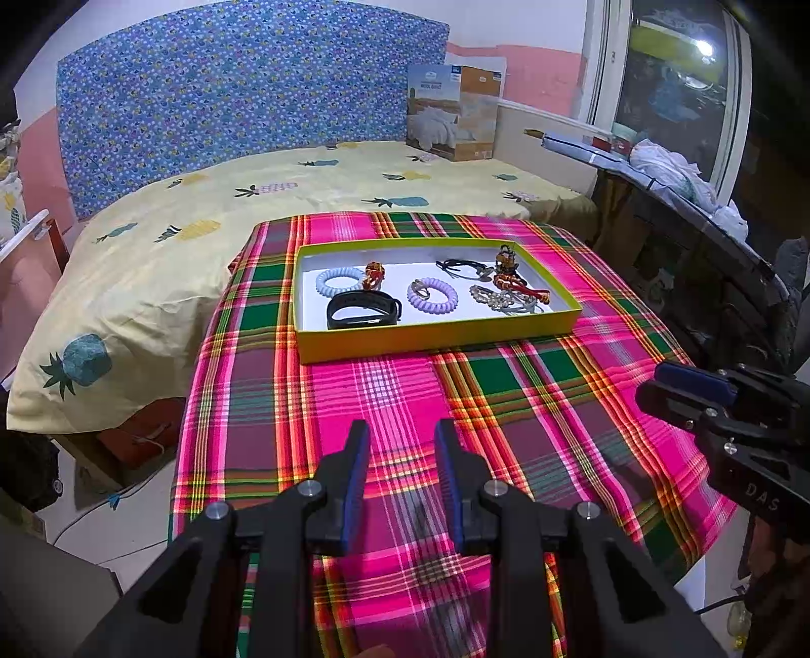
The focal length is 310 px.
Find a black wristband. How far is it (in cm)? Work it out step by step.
Location: (375, 300)
Edges: (326, 311), (401, 305)
Span in pixels = √((401 - 326)² + (311 - 305)²) = 75 px
Real span ≈ 6.9 cm
Depth = focal length × real span / span in pixels = 310 × 6.9 / 75 = 28.5 cm
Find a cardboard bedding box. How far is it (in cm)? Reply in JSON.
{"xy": [451, 101], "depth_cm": 109.1}
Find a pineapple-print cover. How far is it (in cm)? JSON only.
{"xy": [145, 279], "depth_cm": 41.5}
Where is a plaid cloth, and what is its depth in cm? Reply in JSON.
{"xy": [550, 410], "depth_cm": 23.0}
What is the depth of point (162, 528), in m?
0.474
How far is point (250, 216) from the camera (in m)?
0.628
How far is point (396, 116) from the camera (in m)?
1.337
